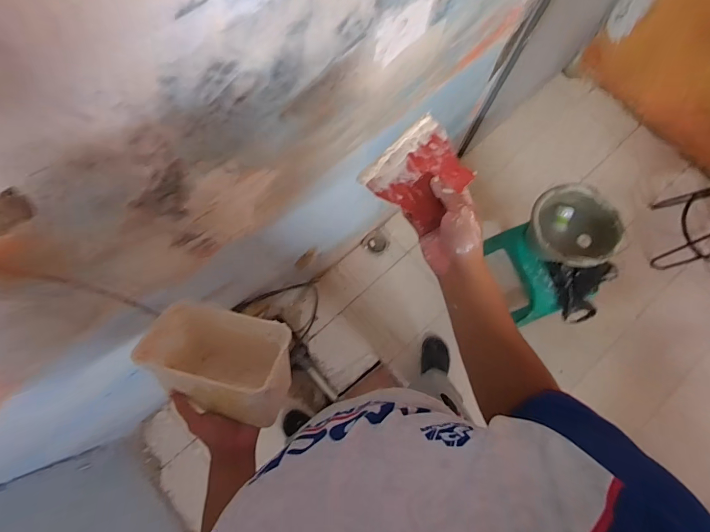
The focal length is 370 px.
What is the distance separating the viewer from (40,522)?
3.584ft

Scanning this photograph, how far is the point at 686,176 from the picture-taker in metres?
1.792

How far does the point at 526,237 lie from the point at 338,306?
81.6 cm

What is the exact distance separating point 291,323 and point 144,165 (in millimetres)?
1189

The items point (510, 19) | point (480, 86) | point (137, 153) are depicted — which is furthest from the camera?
point (480, 86)

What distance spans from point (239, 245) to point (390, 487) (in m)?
0.725

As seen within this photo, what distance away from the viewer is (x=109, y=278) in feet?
2.042

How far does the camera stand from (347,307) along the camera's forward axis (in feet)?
5.358

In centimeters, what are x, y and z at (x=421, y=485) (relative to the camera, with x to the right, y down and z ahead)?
(4.6, 15.1, 25.1)

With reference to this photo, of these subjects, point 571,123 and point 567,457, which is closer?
point 567,457

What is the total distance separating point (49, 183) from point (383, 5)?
0.511 meters

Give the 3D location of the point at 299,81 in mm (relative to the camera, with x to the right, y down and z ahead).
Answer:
(-85, -280, 555)

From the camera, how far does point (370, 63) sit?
65.4 centimetres

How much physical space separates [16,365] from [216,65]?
2.028ft

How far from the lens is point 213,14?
0.375 m

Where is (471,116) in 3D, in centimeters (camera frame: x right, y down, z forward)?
(43.6, -55.8, 136.3)

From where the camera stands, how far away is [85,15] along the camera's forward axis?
298 millimetres

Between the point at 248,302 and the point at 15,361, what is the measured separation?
64.7cm

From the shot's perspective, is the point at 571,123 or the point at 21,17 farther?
the point at 571,123

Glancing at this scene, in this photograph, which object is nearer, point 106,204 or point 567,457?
point 567,457

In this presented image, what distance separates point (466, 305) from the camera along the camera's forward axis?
0.455 m

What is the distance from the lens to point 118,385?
130.7 centimetres

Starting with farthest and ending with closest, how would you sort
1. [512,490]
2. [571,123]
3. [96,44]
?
[571,123] → [96,44] → [512,490]
